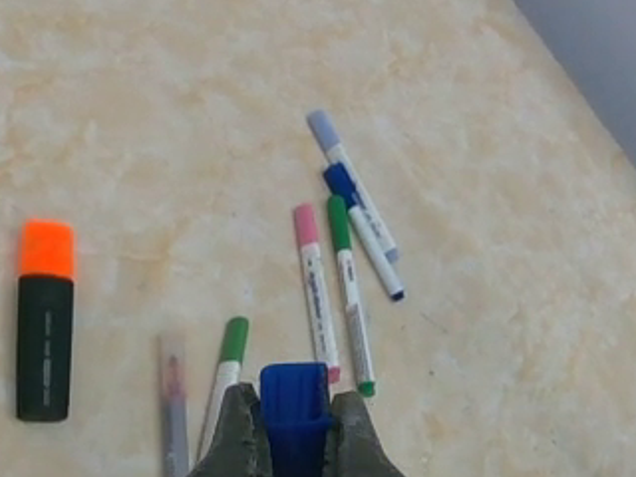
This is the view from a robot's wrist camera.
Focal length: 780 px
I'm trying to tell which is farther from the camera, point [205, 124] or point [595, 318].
Point [595, 318]
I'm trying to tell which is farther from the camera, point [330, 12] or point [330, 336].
Point [330, 12]
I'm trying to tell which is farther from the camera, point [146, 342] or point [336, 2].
Point [336, 2]
